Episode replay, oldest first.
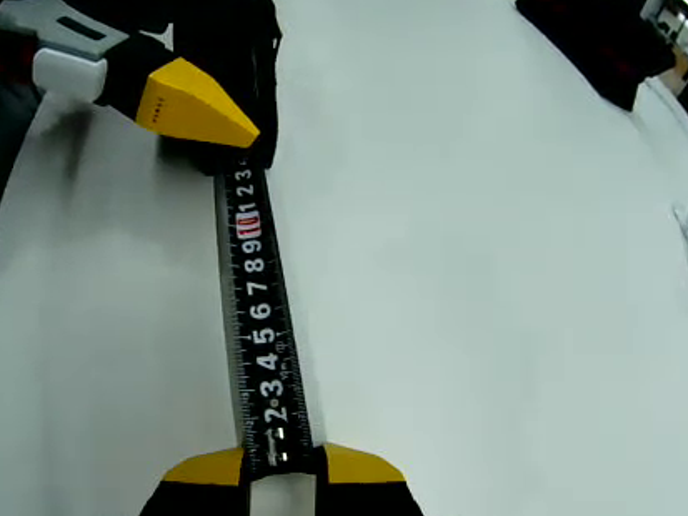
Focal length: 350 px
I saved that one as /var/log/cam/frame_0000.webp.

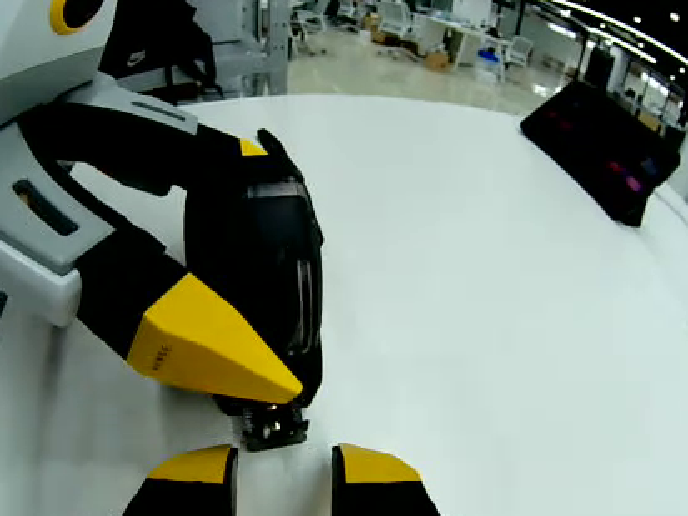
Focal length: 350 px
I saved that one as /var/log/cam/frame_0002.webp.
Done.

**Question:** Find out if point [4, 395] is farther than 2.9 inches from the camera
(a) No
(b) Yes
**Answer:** (b) Yes

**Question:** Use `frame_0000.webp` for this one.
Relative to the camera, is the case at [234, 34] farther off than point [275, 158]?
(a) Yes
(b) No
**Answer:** (b) No

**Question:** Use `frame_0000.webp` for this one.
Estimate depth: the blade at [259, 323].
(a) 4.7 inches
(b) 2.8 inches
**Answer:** (a) 4.7 inches

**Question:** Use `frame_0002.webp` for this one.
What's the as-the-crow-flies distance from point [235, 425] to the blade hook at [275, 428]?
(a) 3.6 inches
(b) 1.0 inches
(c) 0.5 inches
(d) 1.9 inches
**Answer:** (b) 1.0 inches

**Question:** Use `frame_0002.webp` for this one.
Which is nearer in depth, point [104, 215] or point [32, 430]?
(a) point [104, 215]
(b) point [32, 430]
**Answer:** (a) point [104, 215]

